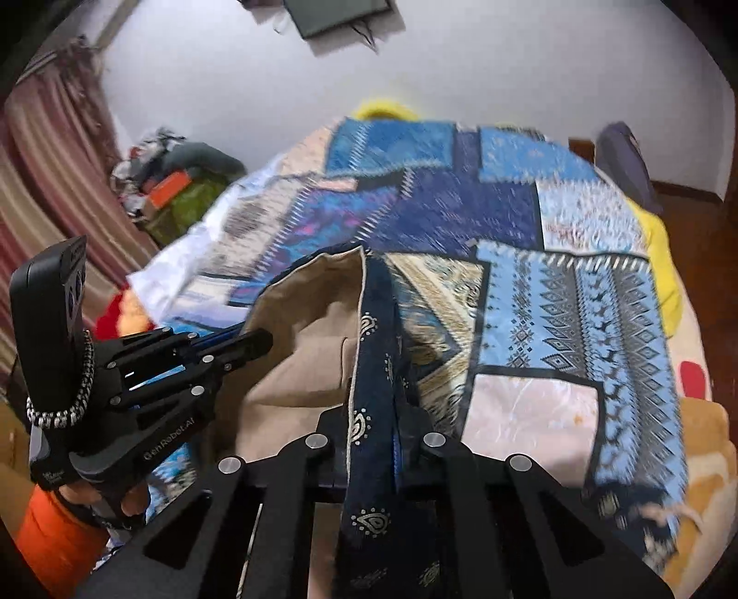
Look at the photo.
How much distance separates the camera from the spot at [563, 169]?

I'd say 0.305 m.

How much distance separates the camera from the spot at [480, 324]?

I'd say 0.199 m.

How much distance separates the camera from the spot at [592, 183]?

I'd say 0.264 m.

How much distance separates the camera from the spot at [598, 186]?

I'd say 0.255 m.

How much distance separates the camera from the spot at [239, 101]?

I'd say 1.062 m.

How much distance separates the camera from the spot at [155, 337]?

I'd say 0.145 m.

